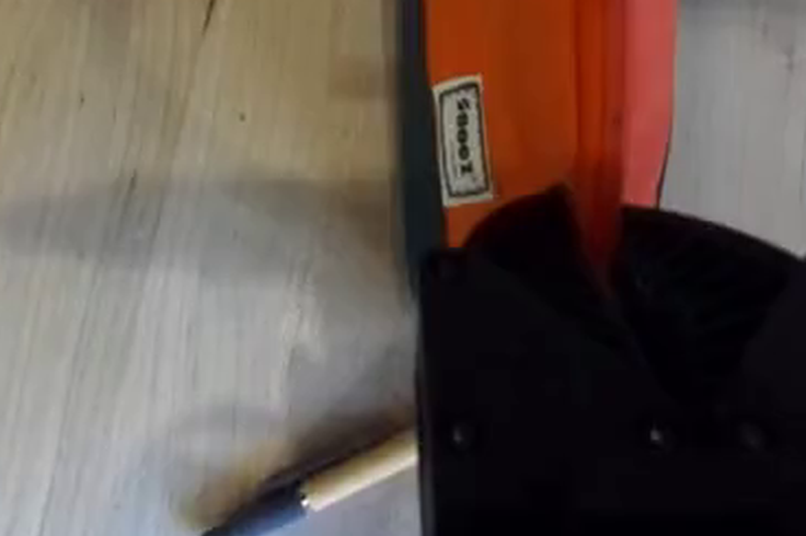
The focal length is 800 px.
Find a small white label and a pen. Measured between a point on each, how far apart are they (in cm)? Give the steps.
Small white label: pixel (465, 180), depth ~ 22.8 cm
Pen: pixel (349, 475), depth ~ 24.7 cm
Offset across the image ~ 9.8 cm
Depth offset = 24.7 - 22.8 = 1.9 cm
Total distance = sqrt(offset across the image**2 + depth offset**2) = sqrt(9.8**2 + 1.9**2) = 10.0 cm
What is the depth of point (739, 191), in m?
0.287
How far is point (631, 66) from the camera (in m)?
0.199
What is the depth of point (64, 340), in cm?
25.1
